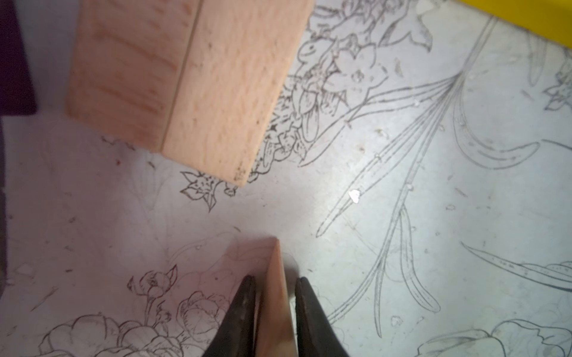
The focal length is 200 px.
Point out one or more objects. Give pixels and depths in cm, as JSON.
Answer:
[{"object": "pale wooden wedge", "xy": [274, 308], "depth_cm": 7.7}]

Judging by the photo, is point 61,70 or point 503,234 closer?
point 61,70

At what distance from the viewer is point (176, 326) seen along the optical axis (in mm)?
101

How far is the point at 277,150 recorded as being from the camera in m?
0.082

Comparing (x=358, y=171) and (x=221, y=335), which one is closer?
(x=221, y=335)

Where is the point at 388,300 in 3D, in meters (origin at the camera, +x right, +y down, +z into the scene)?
(0.060, 0.062, 0.106)

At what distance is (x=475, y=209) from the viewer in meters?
0.095

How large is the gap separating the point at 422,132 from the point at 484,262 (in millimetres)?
78

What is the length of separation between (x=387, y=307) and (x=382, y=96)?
0.101 meters

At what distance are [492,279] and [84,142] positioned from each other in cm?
20.1

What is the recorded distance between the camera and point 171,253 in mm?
90

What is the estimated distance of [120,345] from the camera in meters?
0.101

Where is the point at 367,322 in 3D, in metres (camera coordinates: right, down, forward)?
(0.050, 0.075, 0.109)

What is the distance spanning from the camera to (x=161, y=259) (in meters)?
0.091

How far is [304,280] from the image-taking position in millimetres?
90

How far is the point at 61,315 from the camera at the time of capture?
0.095m

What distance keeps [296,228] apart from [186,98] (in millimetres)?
65
